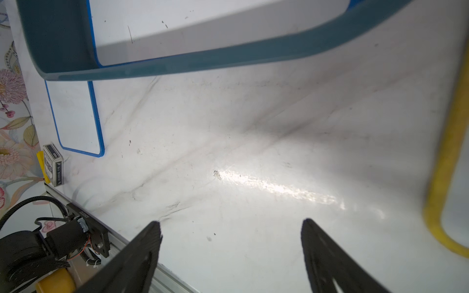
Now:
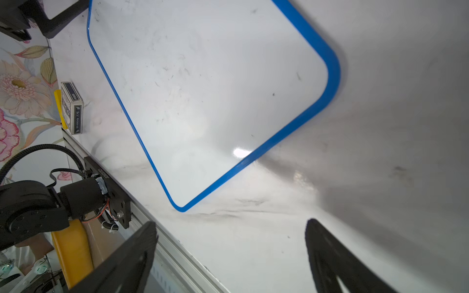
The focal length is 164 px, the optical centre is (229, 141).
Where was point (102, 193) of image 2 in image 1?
[84, 231]
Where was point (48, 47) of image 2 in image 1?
[30, 117]
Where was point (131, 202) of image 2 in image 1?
[108, 232]
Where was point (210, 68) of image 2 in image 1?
[138, 131]
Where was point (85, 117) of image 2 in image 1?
[65, 170]
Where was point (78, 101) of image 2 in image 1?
[58, 158]
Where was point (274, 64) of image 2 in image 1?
[164, 127]
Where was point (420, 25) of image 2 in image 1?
[203, 112]
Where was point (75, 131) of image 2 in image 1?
[57, 183]
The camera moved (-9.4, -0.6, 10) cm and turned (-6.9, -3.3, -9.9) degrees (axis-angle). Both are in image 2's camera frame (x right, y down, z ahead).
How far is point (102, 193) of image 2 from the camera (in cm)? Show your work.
Same point in image 1: (84, 231)
Lens distortion: small, but non-square pixels can throw off triangulation
Depth: about 32.3 cm
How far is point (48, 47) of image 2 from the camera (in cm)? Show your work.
Same point in image 1: (30, 117)
Lens distortion: small, but non-square pixels can throw off triangulation
Depth: about 44.5 cm
